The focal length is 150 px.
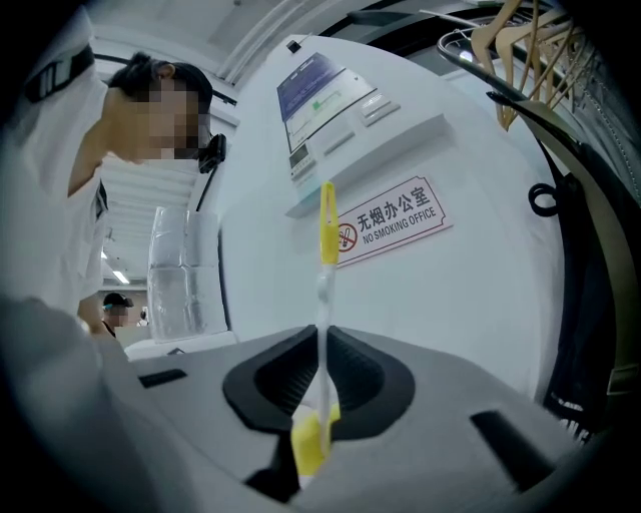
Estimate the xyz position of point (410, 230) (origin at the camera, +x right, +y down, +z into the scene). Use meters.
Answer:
(0.160, -0.038, 0.251)

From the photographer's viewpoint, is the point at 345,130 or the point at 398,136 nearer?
the point at 398,136

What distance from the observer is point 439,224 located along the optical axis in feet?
0.720

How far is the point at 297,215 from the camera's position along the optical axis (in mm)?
418

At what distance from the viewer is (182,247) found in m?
0.606

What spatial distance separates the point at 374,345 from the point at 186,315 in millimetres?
824

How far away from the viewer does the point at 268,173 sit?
0.559 metres

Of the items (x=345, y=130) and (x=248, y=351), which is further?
(x=345, y=130)

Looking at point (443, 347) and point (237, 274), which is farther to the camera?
point (237, 274)

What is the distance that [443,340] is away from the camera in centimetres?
19.3

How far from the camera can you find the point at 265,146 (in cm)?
61.5

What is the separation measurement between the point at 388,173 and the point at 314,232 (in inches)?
8.78

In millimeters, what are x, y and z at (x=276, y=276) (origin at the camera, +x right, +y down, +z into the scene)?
(-145, 78, 468)

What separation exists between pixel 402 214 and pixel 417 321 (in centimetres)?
19.6

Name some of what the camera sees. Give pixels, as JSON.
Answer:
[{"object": "brush", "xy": [327, 225]}]

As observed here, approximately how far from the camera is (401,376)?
1.78 inches

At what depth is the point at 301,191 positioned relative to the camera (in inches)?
14.40

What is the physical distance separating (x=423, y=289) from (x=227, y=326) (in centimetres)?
86.2
